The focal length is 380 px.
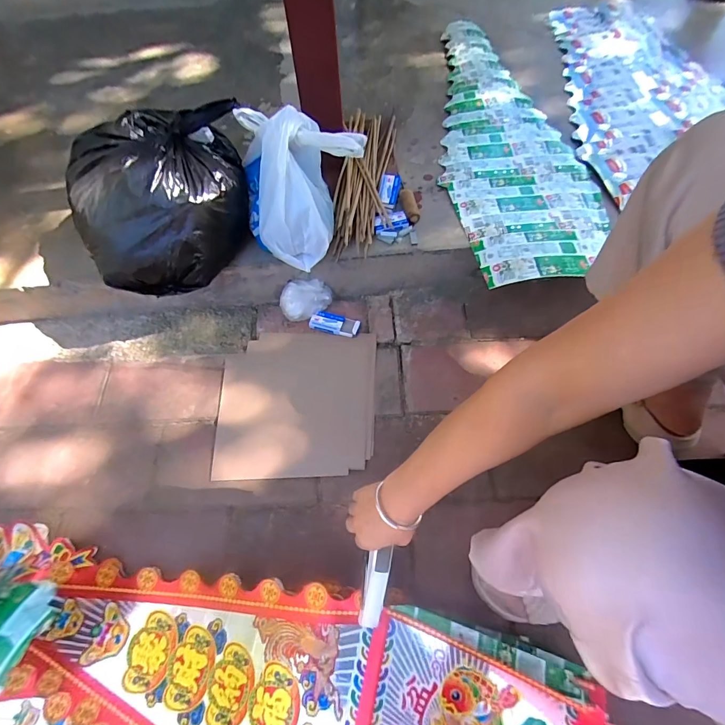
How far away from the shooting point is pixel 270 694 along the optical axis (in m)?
0.49

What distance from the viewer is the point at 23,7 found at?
1.23m

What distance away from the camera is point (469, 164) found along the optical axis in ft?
2.64

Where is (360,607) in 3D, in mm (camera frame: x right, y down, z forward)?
(-3, 330, 506)

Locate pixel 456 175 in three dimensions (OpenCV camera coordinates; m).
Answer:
(0.198, -0.398, 0.800)

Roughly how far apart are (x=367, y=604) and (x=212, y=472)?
0.35 m

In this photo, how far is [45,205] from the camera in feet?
2.66

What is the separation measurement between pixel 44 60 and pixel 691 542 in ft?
5.63

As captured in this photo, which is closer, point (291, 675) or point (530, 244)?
point (291, 675)

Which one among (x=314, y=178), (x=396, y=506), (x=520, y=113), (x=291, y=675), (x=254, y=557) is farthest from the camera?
(x=520, y=113)

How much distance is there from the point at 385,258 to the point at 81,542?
0.72 meters

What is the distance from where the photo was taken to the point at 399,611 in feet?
1.69

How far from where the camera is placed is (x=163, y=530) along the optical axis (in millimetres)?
627

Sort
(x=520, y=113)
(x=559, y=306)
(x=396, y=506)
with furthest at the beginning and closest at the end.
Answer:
1. (x=520, y=113)
2. (x=559, y=306)
3. (x=396, y=506)

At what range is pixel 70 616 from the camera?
56.5 centimetres

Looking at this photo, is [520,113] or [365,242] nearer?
[365,242]

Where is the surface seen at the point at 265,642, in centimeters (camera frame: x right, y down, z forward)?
(-13.5, 38.7, 51.8)

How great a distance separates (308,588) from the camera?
0.53 metres

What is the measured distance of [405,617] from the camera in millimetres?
513

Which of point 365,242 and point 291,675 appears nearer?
point 291,675

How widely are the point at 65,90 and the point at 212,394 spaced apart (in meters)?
1.01

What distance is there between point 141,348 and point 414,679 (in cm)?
75.0

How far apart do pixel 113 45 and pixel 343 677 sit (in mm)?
1884
